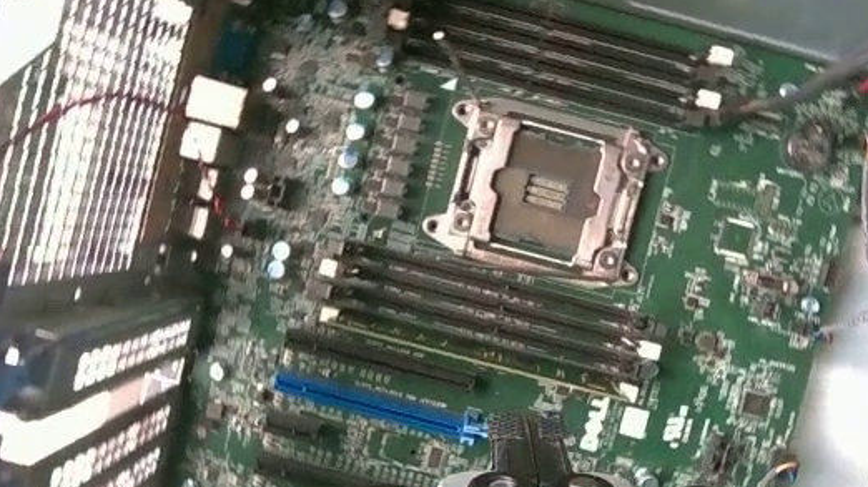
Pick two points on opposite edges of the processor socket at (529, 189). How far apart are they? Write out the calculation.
Real span ≈ 8.5 cm
Opposite edges: (457, 172), (635, 215)
Span in the image = √((635 − 457)² + (215 − 172)²) = 183 px
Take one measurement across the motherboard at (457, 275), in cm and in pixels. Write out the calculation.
Real span ≈ 28.4 cm
Opposite edges: (218, 253), (826, 310)
Span in the image = √((826 − 218)² + (310 − 253)²) = 611 px
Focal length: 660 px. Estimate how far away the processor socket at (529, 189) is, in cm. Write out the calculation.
Distance from the camera = focal length × real span ÷ span in the image = 660 × 8.5 ÷ 183 = 30.7 cm
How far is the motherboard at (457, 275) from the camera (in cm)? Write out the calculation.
Distance from the camera = focal length × real span ÷ span in the image = 660 × 28.4 ÷ 611 = 30.7 cm
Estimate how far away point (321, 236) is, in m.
0.31
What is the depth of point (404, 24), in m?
0.29
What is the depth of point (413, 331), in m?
0.31
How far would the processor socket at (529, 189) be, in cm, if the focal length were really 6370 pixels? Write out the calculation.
Distance from the camera = focal length × real span ÷ span in the image = 6370 × 8.5 ÷ 183 = 295.9 cm
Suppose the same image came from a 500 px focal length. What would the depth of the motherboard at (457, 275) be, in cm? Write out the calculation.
Distance from the camera = focal length × real span ÷ span in the image = 500 × 28.4 ÷ 611 = 23.2 cm
